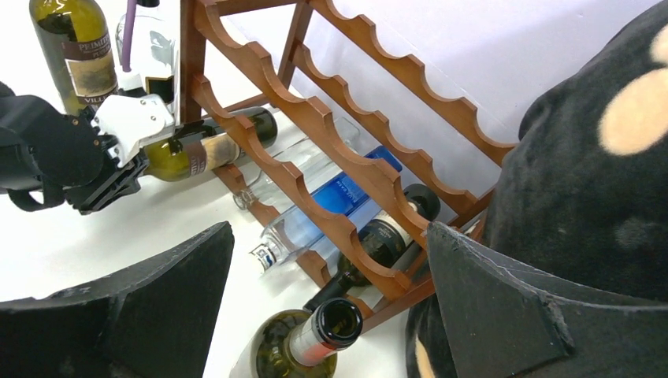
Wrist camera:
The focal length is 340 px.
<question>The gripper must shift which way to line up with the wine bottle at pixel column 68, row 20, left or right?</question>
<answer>Left.</answer>
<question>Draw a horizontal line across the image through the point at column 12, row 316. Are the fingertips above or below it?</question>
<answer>Above.</answer>
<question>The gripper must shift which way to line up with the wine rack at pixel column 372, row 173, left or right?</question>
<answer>Right.</answer>
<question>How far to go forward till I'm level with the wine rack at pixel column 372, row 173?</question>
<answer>14.4cm.</answer>
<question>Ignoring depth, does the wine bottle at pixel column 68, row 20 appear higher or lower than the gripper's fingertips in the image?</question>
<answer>Higher.</answer>
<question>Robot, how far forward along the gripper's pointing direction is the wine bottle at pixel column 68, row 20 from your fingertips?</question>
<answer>31.2cm.</answer>
